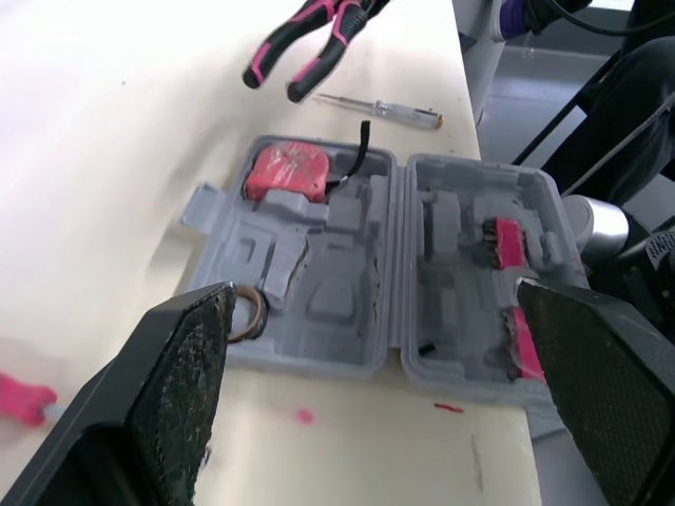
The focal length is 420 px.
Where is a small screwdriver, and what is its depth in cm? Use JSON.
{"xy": [420, 118], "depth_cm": 39.9}
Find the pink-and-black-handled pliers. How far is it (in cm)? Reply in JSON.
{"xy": [352, 15], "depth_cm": 32.0}
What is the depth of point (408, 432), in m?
0.217
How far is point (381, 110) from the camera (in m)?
0.414
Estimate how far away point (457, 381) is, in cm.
21.7
